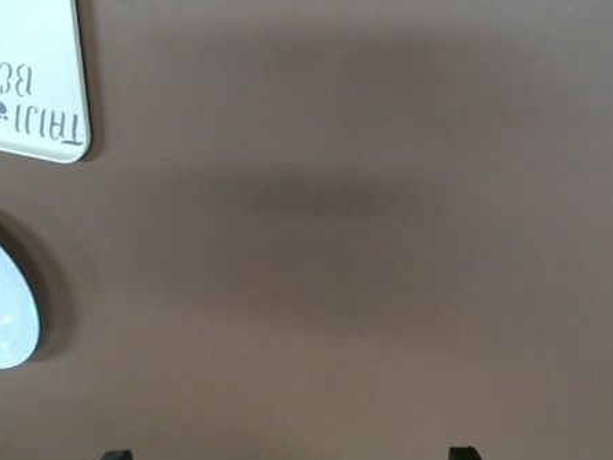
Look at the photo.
What's the distance to the point at (444, 199) from the camera position?
(A) 0.433 m
(B) 0.951 m
A
does the camera sit more than 0.3 m from the point at (126, 328)
(A) Yes
(B) No
A
Say the depth of the point at (175, 19).
(A) 0.189 m
(B) 0.291 m
(C) 0.449 m
C
What distance separates the point at (6, 26) from the camera?
(A) 1.043 m
(B) 0.501 m
(C) 0.115 m
(D) 0.240 m
B
Is it the point at (4, 226) or the point at (36, 456) that's closer to the camera?
(A) the point at (36, 456)
(B) the point at (4, 226)
B
How far is the point at (444, 384) from me, looking through this camera?
(A) 1.081 m
(B) 0.233 m
(C) 2.325 m
(D) 0.502 m
D
Estimate the real-world distance between the point at (126, 328) and the point at (6, 26).
(A) 0.161 m
(B) 0.322 m
(C) 0.080 m
B
Not the pixel distance, the real one: how far is the point at (444, 384) from the point at (4, 226)?
(A) 1.017 m
(B) 2.041 m
(C) 0.506 m
C
